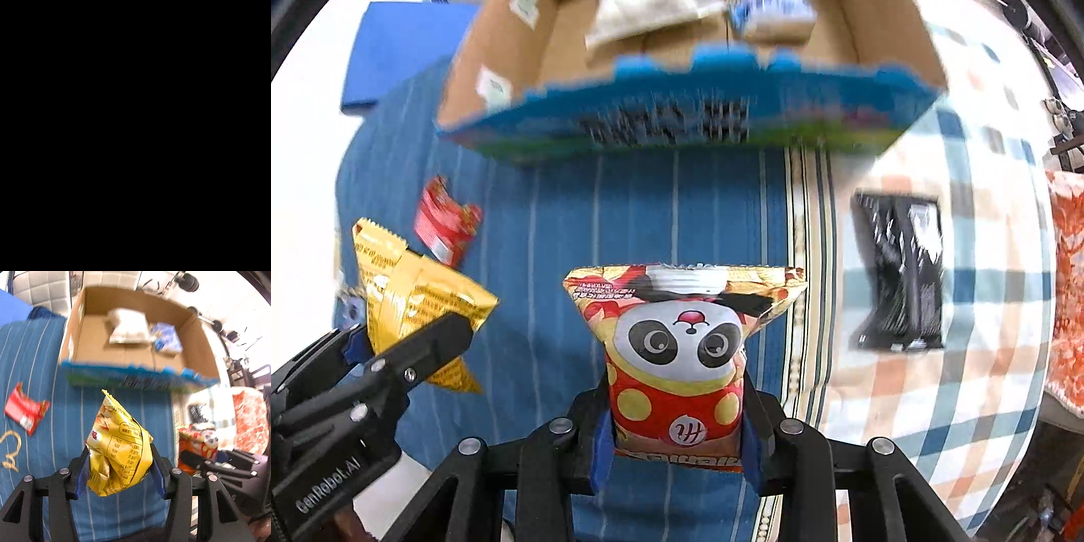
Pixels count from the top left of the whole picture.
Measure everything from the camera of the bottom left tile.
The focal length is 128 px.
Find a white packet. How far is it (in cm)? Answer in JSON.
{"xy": [129, 326], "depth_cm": 26.2}
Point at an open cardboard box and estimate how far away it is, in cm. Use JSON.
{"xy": [93, 350], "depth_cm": 28.2}
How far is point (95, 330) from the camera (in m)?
0.29
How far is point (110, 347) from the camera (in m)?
0.29
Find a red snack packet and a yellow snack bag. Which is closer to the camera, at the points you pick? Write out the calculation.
Red snack packet: pixel (25, 410), depth ≈ 21.9 cm
Yellow snack bag: pixel (118, 450), depth ≈ 9.2 cm
Compare the depths: 9.2 < 21.9
Closer to the camera: yellow snack bag
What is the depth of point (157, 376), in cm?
22.5
